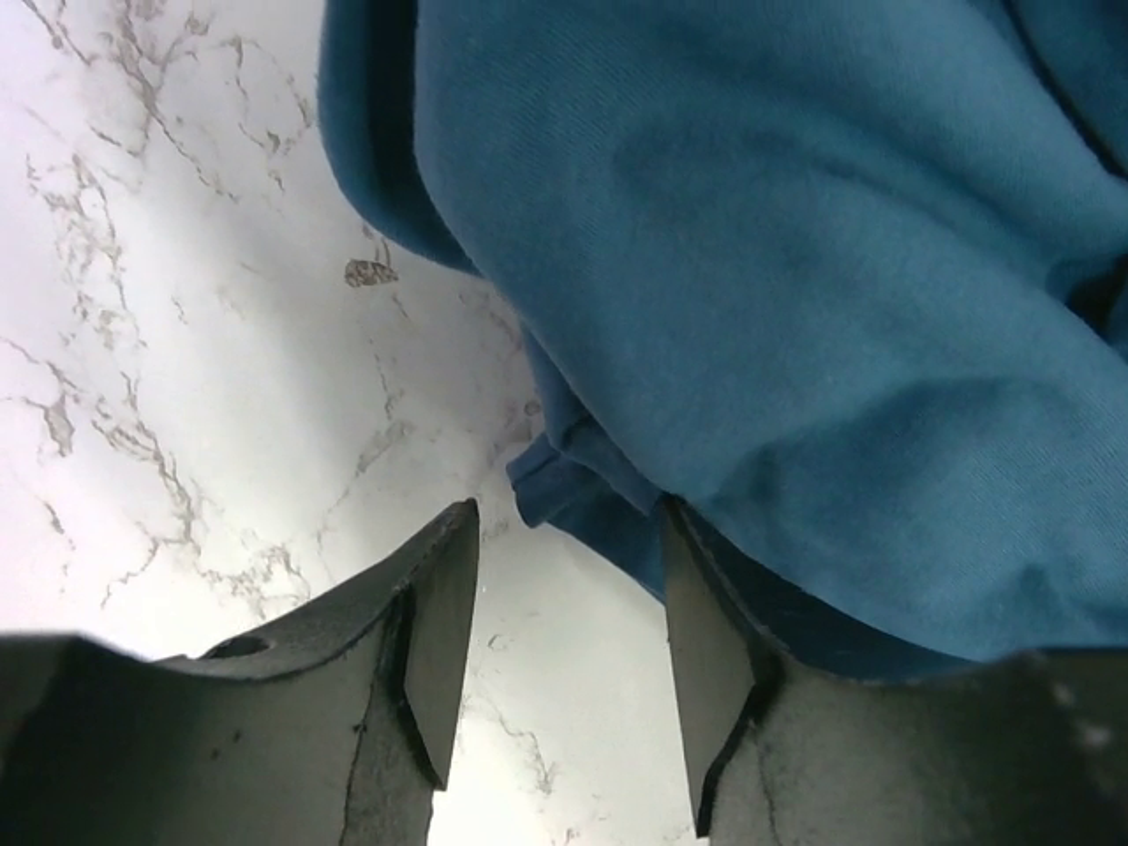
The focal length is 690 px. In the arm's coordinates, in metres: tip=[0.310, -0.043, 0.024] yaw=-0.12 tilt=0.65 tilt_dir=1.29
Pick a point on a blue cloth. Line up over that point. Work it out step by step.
Blue cloth: at (804, 245)
Where the gripper would land: (563, 503)
Gap right in the picture ≈ 0.033 m
Gap up in the picture ≈ 0.054 m
Picture right, in the arm's axes = (cos(yaw), sin(yaw)) = (cos(-0.12), sin(-0.12)) = (0.993, -0.120)
Picture up, in the arm's axes = (-sin(yaw), cos(yaw)) = (0.120, 0.993)
Move = gap right × picture right + gap up × picture up = 0.033 × (0.993, -0.120) + 0.054 × (0.120, 0.993) = (0.039, 0.050) m
New position = tip + move = (0.310, -0.043) + (0.039, 0.050) = (0.349, 0.007) m
Length of the move = √(0.039² + 0.050²) = 0.063 m
Lined up before the move (within 0.02 m)? 0.063 ≥ 0.02, so no
